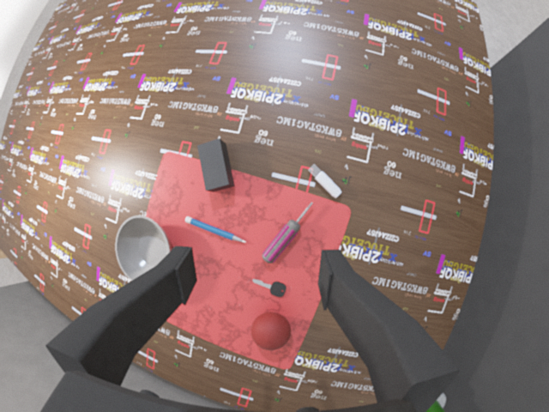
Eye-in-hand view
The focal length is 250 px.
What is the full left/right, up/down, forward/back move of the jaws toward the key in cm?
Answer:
That's 0.7 cm to the right, 15.0 cm down and 18.1 cm forward.
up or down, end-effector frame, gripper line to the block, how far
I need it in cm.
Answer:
It's 1.8 cm up.
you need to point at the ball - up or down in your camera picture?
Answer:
Down, in its own frame.
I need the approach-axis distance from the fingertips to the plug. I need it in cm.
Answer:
Estimated 21.4 cm.
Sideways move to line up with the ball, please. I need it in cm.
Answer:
Approximately 0.3 cm to the right.
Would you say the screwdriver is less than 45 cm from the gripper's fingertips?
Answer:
yes
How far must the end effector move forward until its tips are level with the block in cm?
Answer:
22.1 cm ahead.
